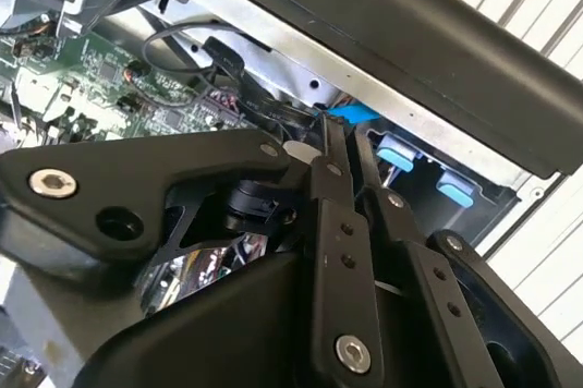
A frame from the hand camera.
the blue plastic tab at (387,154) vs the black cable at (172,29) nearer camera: The blue plastic tab.
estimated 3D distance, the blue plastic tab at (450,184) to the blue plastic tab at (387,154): 3.0 centimeters.
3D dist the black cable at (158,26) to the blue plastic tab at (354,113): 21.4 centimeters.
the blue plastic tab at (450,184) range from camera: 18.3 centimeters.
